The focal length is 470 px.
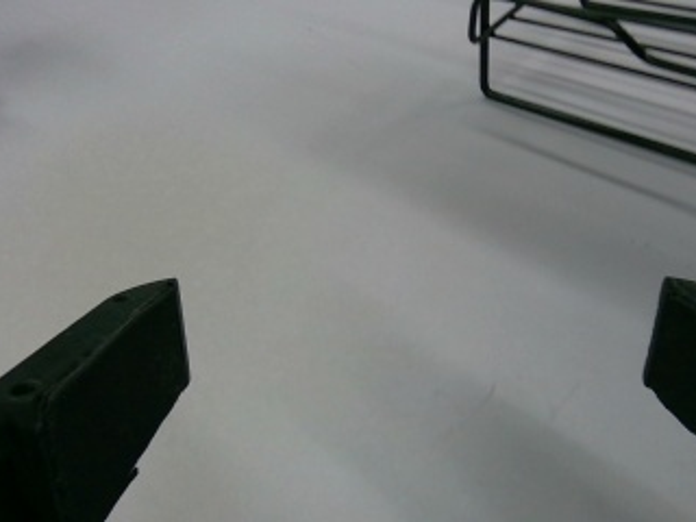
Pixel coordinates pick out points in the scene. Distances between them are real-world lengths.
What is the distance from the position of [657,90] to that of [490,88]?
3.08 inches

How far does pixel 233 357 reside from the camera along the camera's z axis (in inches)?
6.75

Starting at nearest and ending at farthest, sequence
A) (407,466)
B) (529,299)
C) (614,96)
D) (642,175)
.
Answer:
(407,466) < (529,299) < (642,175) < (614,96)

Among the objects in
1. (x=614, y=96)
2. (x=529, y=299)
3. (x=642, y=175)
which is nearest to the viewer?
(x=529, y=299)

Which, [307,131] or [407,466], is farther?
[307,131]

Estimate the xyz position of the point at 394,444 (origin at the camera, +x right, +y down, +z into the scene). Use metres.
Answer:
(0.014, 0.055, 0.141)

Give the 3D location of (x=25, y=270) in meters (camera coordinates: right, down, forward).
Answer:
(-0.147, 0.004, 0.221)

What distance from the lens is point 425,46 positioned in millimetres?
278

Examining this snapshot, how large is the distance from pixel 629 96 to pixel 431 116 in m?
0.094

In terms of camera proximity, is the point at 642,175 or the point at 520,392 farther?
the point at 642,175

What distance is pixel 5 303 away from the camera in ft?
0.690

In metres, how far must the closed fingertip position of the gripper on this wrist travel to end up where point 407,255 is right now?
0.074

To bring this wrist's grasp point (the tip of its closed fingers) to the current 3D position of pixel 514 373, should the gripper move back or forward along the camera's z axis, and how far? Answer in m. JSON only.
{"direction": "forward", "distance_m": 0.036}

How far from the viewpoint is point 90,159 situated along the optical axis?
0.269 m

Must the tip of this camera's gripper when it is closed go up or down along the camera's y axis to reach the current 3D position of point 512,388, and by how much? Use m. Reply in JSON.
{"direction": "down", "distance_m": 0.033}

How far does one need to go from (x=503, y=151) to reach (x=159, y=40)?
10.80 inches

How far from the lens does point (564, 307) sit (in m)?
0.158

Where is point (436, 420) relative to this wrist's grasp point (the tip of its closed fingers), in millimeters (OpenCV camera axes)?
(13, 42, 31)

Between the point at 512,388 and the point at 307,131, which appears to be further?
the point at 307,131

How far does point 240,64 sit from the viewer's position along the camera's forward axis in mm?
306

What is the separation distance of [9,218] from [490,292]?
240mm

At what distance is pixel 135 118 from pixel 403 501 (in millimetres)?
260

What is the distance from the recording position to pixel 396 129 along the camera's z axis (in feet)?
0.771

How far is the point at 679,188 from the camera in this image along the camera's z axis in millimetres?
180

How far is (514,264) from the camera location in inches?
6.79

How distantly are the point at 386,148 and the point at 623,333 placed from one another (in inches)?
5.17

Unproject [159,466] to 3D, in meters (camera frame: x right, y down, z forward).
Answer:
(-0.059, 0.065, 0.151)
